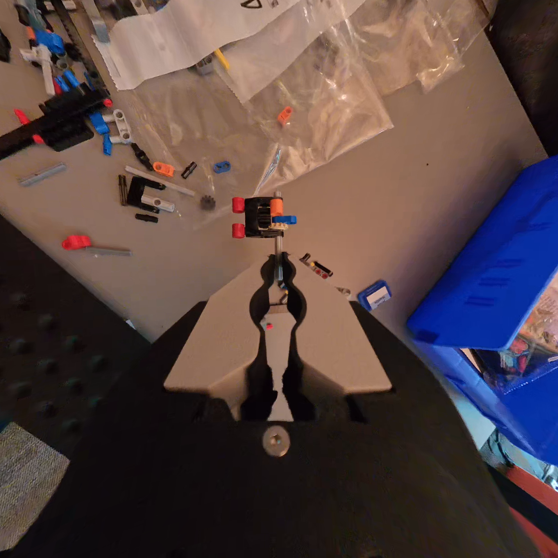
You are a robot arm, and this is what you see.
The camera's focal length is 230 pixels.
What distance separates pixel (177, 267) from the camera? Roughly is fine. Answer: 20 centimetres
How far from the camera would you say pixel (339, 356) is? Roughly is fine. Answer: 7 centimetres
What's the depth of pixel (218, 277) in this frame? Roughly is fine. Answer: 21 centimetres
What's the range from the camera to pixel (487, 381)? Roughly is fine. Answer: 29 centimetres
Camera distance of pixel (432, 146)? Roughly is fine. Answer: 27 centimetres
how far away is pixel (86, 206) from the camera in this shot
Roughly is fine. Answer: 19 centimetres
